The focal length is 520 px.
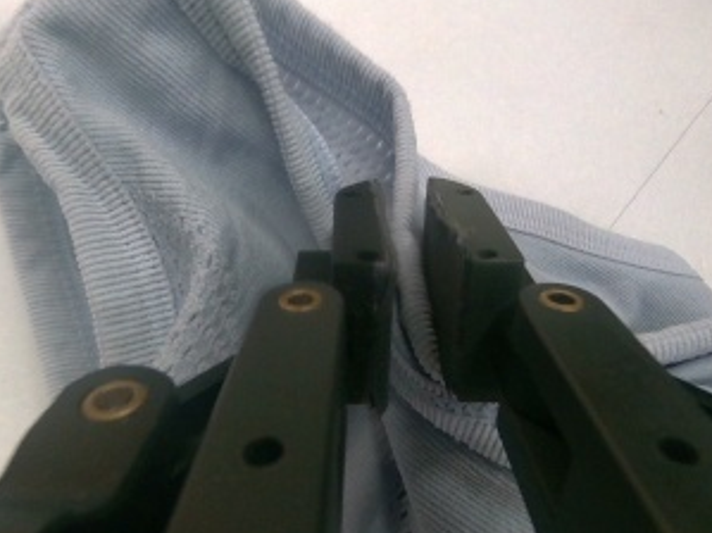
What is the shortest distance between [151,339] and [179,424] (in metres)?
0.04

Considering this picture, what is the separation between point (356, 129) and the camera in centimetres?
12.1

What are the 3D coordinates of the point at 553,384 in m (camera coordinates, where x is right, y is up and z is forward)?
(0.024, -0.015, 0.063)

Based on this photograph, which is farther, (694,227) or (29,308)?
(694,227)

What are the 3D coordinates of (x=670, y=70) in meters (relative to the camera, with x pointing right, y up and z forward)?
(0.146, 0.091, 0.237)

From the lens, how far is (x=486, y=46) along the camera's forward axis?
20.5 centimetres

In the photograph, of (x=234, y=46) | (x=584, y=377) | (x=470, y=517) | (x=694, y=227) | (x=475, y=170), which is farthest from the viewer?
(x=694, y=227)

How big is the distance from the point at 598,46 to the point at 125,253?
22.0cm

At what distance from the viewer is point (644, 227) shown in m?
0.20

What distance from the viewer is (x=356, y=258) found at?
8.1 cm

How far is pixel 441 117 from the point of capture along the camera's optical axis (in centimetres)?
18.5

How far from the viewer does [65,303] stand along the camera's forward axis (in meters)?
0.11

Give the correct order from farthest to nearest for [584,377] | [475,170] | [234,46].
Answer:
[475,170] → [234,46] → [584,377]

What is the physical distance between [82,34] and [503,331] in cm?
10.2

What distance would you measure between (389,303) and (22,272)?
0.288 feet

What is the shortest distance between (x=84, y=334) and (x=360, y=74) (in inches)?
3.26

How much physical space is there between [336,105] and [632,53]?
0.591ft

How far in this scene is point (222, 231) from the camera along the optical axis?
0.10 m

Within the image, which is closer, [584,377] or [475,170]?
[584,377]

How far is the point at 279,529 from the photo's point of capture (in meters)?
0.04

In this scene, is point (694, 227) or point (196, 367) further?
point (694, 227)

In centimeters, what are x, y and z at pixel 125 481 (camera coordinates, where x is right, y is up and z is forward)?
(-2.3, -2.1, 5.1)

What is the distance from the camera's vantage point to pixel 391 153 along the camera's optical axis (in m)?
0.11
